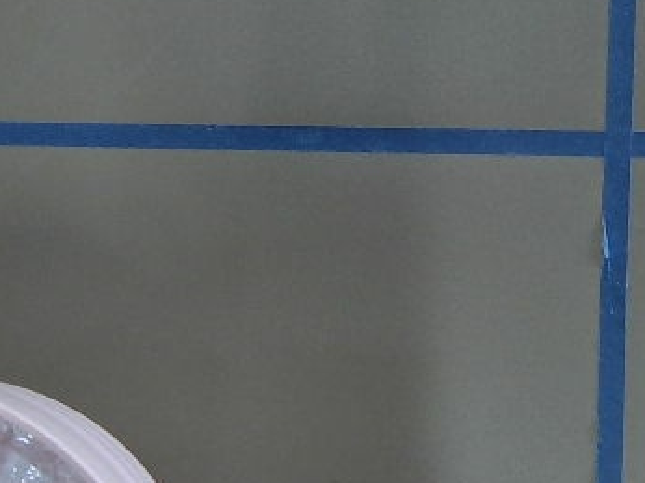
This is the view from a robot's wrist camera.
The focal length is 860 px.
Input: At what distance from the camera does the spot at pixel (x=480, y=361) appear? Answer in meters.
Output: Approximately 0.340 m.
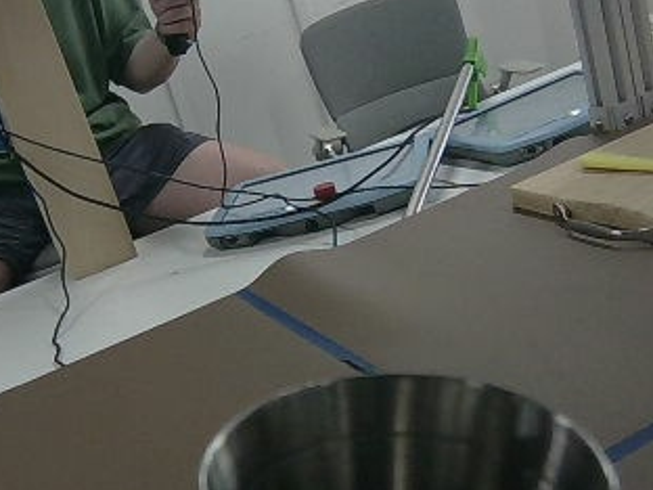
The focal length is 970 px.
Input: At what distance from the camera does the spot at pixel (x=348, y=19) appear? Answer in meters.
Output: Approximately 2.475 m.
